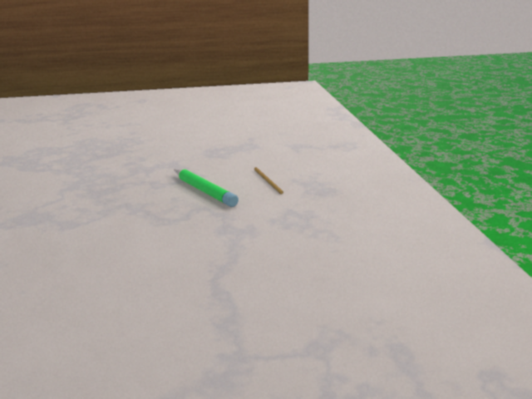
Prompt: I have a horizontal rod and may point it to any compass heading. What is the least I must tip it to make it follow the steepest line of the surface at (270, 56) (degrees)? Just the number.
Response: 90

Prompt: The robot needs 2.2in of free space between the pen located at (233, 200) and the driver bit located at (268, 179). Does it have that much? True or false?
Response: false

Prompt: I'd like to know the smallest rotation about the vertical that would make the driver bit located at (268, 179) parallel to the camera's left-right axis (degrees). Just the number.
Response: 69

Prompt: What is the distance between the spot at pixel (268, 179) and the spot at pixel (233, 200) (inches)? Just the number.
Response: 2.2

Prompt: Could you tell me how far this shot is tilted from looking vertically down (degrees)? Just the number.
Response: 67

